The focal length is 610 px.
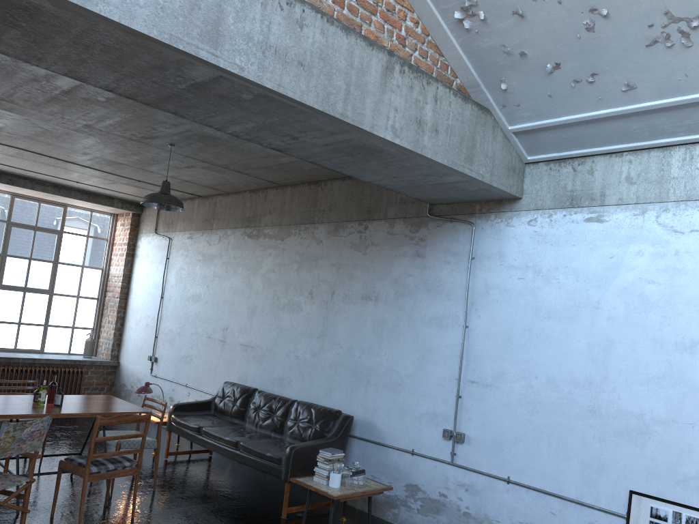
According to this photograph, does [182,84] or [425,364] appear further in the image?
[425,364]

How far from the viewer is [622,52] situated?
14.5 feet

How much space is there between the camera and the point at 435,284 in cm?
647

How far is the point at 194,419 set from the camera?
25.6 ft

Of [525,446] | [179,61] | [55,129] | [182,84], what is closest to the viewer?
[179,61]

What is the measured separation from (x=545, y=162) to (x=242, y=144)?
3.26 m

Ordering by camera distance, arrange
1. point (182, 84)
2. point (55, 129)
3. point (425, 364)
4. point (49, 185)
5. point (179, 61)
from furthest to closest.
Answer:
point (49, 185) > point (55, 129) > point (425, 364) > point (182, 84) > point (179, 61)

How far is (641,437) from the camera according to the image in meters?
4.79

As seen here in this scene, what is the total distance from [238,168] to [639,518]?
19.5 ft

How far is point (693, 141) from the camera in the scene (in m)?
4.81

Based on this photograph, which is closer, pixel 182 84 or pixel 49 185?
pixel 182 84

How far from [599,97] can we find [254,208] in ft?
18.0

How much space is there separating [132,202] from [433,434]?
315 inches

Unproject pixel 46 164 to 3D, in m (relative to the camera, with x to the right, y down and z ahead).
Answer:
(-4.57, -1.47, 9.14)

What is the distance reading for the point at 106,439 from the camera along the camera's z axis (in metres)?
5.41

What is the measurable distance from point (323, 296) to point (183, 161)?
2.55 metres

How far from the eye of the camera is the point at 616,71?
15.1 ft

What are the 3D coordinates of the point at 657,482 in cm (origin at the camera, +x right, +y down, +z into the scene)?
(237, 169, 466)

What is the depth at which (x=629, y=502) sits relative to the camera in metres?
4.75

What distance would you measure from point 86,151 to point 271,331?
342 centimetres

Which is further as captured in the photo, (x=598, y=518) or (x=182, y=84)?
(x=598, y=518)

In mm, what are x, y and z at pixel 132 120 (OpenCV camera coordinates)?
(-2290, -1492, 6377)

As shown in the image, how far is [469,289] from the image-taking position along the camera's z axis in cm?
615
